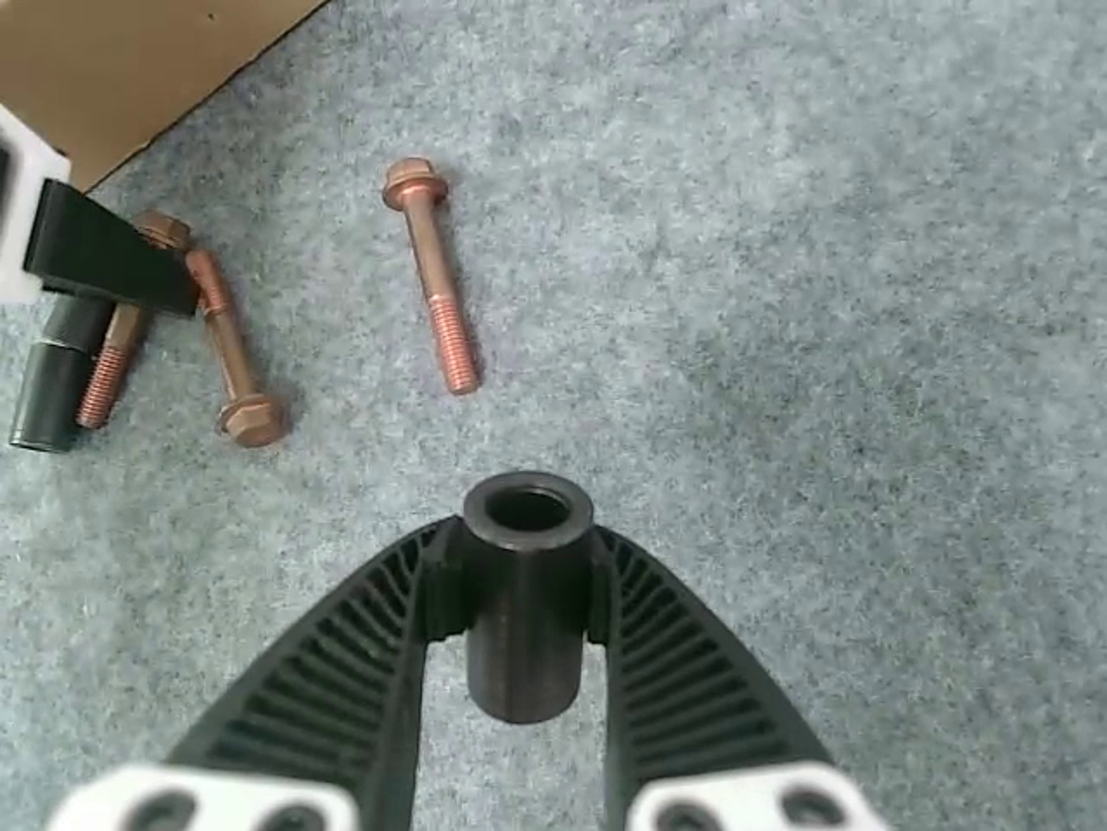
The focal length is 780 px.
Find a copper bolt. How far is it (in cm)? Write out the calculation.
Position in the image: (417, 189)
Edge pixels: (404, 159), (477, 374)
Span in the image = sqrt((477 - 404)^2 + (374 - 159)^2) = 227 px
Actual span ≈ 7.0 cm
Distance = focal length * actual span / span in the image = 780 * 7.0 / 227 = 24.1 cm
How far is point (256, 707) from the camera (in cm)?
8.6
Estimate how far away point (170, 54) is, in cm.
26.4
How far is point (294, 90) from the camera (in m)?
0.278
